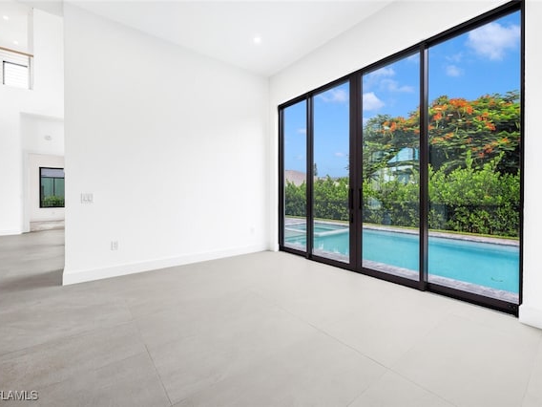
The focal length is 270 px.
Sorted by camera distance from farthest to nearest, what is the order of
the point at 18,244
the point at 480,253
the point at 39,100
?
1. the point at 39,100
2. the point at 18,244
3. the point at 480,253

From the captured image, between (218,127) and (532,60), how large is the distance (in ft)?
12.7

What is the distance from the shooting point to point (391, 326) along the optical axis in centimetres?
217

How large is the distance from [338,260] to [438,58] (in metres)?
2.81

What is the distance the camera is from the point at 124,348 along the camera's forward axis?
1.93m

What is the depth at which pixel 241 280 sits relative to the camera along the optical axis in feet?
11.2

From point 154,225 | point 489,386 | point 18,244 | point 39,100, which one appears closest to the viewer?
point 489,386

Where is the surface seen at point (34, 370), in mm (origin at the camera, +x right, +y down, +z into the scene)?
(-1466, 1036, 1706)

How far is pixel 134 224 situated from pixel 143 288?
3.36ft

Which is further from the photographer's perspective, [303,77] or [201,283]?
[303,77]

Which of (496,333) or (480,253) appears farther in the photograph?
(480,253)

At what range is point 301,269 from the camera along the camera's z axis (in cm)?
386

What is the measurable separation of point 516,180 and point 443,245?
3.01 feet

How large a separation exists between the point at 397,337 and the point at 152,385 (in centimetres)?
169

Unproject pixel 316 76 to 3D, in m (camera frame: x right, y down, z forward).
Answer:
(0.71, -1.96, 4.15)

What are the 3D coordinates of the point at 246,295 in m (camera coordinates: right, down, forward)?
(-0.26, 0.99, 2.89)

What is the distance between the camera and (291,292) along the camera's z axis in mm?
2950

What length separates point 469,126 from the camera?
2.71 m

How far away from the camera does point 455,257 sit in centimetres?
287

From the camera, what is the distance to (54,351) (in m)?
1.91

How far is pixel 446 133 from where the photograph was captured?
2.84 metres

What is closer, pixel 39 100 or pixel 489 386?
pixel 489 386

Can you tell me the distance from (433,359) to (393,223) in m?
1.83
